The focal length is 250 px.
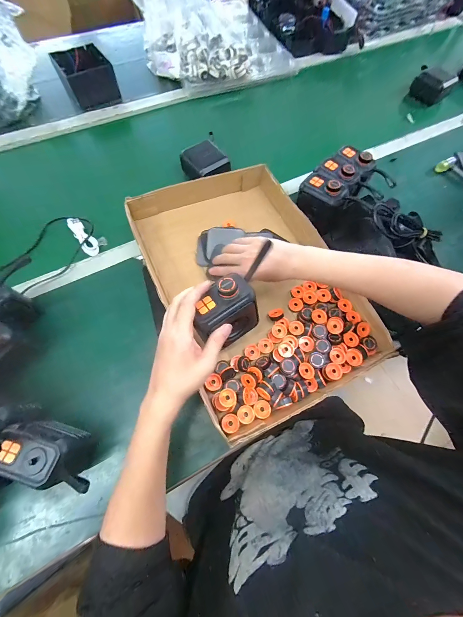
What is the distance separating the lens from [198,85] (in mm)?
709

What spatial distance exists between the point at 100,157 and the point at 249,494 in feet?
3.104

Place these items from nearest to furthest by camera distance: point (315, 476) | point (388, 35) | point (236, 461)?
point (315, 476), point (236, 461), point (388, 35)

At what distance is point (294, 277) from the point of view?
1.274 feet

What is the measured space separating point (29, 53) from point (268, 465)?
3.371ft

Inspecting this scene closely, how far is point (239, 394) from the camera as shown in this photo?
1.226ft

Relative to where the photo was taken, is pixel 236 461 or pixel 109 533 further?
pixel 236 461

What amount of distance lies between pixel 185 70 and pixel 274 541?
1.020 meters

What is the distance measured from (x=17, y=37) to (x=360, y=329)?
0.979 meters

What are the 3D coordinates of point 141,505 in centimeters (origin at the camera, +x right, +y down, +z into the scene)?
(-9.9, 21.9, 27.3)

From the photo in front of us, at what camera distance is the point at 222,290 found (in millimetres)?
297

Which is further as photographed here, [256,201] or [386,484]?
[256,201]

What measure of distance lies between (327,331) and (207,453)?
273mm

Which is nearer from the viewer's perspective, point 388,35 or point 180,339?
point 180,339

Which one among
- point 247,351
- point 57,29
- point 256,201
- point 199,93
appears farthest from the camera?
point 57,29

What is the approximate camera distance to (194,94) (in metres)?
0.725

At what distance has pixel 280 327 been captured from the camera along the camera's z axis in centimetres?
42.8

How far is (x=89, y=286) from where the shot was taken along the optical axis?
1.525 ft

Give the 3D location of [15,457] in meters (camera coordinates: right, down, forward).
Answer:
(-0.251, 0.173, 0.286)

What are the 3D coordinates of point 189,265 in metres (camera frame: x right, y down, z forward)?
(-0.082, -0.084, 0.482)

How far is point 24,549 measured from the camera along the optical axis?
0.322m

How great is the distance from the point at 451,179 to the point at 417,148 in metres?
0.113

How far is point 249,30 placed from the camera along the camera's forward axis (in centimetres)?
82.8
